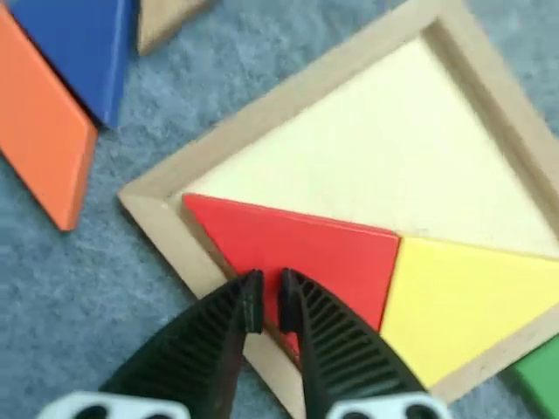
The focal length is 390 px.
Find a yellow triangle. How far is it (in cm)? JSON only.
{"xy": [462, 297], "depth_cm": 12.1}
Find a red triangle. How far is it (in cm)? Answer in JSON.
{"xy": [306, 252], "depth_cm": 11.8}
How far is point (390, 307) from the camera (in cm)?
12.1
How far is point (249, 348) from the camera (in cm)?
12.1
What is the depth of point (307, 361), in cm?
8.6
